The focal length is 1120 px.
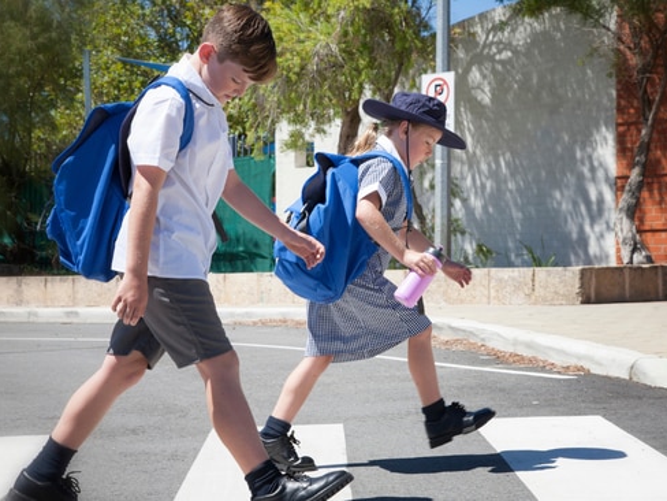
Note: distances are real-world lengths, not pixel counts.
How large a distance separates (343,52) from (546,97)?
3341 mm

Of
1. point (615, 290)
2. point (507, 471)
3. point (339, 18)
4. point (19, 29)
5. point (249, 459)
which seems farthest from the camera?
point (19, 29)

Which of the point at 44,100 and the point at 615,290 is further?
the point at 44,100

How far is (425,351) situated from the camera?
5195 millimetres

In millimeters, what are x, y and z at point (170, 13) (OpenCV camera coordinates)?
(-5177, -7523, 35706)

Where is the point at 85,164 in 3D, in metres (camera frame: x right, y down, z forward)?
(-0.87, -0.30, 3.97)

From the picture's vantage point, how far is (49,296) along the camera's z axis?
739 inches

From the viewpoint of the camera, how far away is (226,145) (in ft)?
13.2

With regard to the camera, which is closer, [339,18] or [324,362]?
[324,362]

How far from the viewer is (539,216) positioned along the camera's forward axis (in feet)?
58.9

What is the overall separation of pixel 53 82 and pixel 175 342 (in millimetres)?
20074

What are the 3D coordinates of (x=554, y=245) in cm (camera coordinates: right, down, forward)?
(352, -8, 1776)

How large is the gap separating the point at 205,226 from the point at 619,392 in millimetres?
4146

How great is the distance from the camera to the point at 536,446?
18.0 feet

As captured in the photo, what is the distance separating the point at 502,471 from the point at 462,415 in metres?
0.37

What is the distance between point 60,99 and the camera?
23.4m

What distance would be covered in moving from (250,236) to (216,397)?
57.4ft

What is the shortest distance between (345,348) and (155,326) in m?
1.45

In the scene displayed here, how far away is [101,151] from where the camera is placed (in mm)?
3977

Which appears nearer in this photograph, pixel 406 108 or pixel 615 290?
pixel 406 108

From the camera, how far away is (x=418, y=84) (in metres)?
18.9

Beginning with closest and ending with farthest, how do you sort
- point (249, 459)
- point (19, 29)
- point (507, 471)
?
point (249, 459)
point (507, 471)
point (19, 29)

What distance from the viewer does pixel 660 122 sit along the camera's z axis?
54.4 feet
